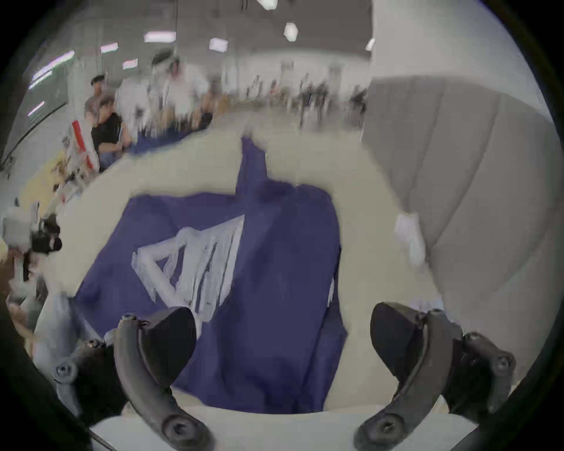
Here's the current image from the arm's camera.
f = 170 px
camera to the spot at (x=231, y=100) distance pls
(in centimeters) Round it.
637 centimeters
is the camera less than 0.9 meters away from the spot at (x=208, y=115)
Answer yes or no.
no
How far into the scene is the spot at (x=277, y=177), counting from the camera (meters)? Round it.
0.50 meters
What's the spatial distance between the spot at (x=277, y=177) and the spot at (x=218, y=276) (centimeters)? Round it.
34 centimeters
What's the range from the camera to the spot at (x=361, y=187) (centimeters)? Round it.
47 centimeters
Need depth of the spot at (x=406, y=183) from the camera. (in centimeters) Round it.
38 centimeters
